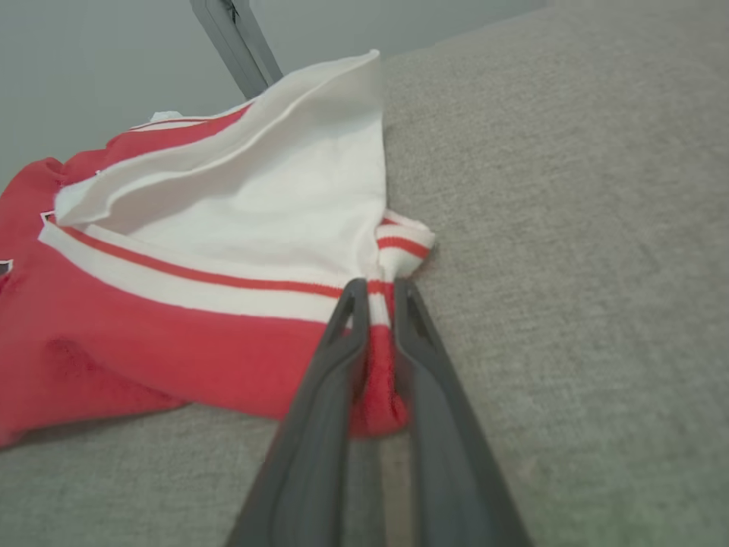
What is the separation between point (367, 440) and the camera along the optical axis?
0.086m

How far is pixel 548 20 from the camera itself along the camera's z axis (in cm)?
20.2

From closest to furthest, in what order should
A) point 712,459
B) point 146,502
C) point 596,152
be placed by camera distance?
point 712,459, point 146,502, point 596,152

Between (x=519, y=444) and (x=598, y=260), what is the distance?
5.1cm

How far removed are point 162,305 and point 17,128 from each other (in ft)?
2.332

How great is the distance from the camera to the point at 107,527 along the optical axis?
0.310 ft

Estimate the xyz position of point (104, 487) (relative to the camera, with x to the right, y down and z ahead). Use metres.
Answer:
(-0.070, 0.058, 0.102)

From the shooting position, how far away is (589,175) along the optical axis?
111 millimetres

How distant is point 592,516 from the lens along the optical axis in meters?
0.064

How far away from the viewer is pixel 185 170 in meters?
0.149

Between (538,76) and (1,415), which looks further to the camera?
(538,76)

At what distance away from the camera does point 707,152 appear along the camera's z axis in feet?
0.337

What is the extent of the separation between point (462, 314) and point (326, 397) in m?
0.044

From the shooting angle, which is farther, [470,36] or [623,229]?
[470,36]

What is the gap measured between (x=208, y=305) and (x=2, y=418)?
6.7 centimetres

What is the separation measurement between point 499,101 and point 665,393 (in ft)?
0.421

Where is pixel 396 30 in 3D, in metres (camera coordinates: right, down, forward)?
(0.043, -0.327, 0.493)

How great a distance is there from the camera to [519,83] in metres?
0.160

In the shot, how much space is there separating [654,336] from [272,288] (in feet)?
0.326

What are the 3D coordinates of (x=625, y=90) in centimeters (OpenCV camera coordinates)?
(9.8, -6.9, 13.3)

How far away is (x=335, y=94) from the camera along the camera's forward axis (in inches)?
5.63

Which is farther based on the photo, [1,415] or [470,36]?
[470,36]

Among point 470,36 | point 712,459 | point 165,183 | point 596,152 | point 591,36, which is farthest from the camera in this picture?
point 470,36
